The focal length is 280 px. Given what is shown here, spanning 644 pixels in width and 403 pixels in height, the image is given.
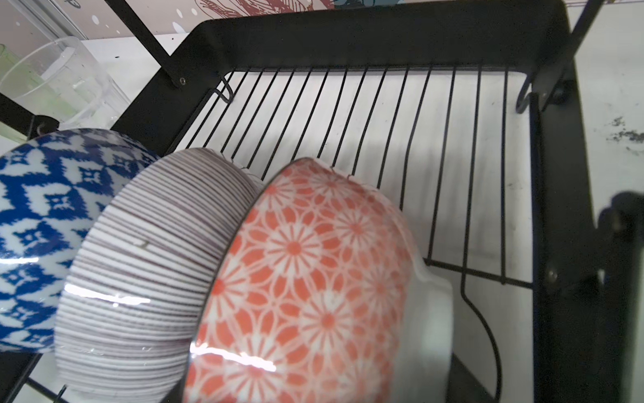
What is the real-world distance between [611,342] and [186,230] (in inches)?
4.96

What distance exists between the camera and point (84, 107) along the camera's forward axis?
26.3 cm

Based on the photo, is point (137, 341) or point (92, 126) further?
point (92, 126)

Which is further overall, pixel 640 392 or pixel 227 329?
pixel 640 392

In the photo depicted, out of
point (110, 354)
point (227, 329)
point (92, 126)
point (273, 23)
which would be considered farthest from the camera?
point (92, 126)

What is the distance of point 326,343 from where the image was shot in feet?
0.203

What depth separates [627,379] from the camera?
0.219ft

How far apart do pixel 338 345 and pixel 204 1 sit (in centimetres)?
49.8

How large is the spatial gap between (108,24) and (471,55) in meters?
0.620

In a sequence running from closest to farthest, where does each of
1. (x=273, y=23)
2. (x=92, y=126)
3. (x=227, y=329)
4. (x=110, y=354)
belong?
(x=227, y=329), (x=110, y=354), (x=273, y=23), (x=92, y=126)

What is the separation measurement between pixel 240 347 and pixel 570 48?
0.176 metres

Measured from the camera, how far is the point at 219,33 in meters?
0.259

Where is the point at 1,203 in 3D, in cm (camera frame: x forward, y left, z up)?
(11.3, 12.8, -0.1)

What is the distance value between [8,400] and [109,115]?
224 millimetres

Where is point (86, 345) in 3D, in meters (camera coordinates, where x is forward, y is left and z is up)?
(0.090, 0.074, -0.042)

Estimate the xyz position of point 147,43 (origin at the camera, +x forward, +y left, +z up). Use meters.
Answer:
(0.211, 0.133, 0.112)

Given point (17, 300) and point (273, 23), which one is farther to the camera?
point (273, 23)

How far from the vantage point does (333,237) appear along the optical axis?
0.236 ft

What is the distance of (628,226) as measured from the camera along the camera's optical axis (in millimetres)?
66

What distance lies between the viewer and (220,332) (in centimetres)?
6.2

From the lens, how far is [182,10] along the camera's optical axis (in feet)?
1.420

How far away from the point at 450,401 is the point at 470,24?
212 millimetres

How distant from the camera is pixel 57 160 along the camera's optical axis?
126 millimetres
